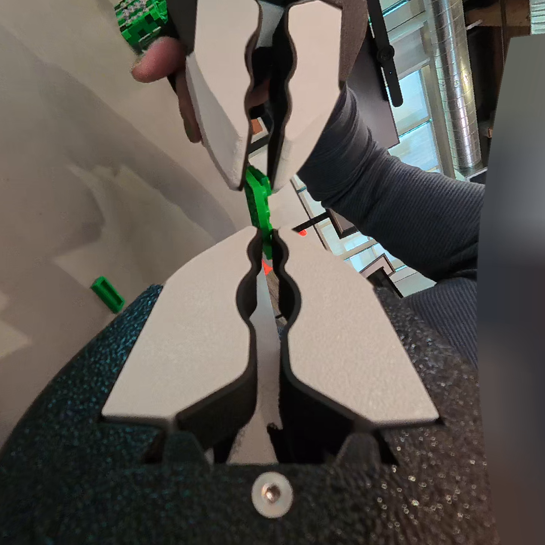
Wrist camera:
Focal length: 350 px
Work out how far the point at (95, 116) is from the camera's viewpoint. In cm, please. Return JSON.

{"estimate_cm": 22.5}

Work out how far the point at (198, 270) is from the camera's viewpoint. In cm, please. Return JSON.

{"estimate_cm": 10.1}

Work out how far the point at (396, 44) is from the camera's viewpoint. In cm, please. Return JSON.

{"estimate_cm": 375.7}

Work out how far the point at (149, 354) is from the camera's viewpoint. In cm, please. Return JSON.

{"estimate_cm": 7.6}

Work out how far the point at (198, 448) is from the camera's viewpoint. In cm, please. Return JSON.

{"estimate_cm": 6.0}

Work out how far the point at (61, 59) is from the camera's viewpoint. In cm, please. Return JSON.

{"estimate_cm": 21.3}

